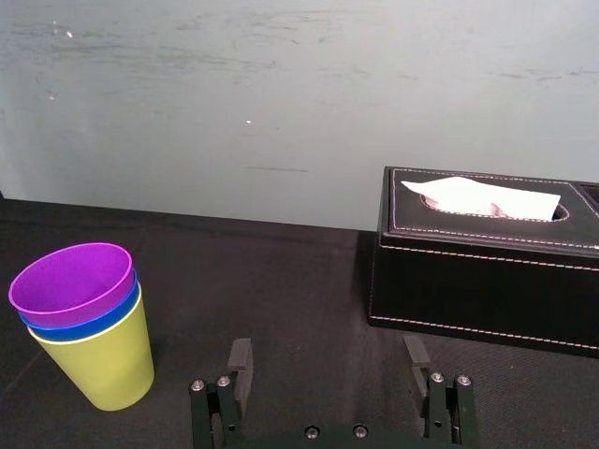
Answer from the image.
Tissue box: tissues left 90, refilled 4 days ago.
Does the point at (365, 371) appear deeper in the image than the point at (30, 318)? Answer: yes
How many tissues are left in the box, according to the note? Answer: 90 tissues
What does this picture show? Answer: A stack of colourful cups stands on a dark surface to the left of a black tissue box with white stitching, with an open gripper at the bottom and a grey wall behind.
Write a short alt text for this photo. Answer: Nested colourful cups and a black tissue box in front of an open robot gripper.
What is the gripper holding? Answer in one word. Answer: Nothing
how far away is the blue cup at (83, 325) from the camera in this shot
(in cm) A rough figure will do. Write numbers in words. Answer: twenty centimetres
